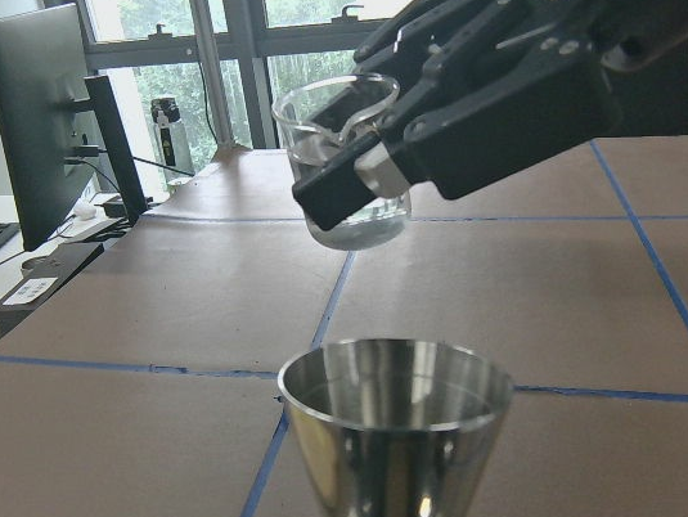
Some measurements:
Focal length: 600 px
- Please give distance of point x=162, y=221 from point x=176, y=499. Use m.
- Approximately 0.640 m.
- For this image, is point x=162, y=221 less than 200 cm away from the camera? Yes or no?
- Yes.
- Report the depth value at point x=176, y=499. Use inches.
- Approximately 19.2 in.
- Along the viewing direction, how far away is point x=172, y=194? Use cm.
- Approximately 116.1 cm.
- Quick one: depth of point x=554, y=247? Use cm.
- Approximately 82.1 cm.
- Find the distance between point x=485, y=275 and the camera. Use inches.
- Approximately 30.3 in.
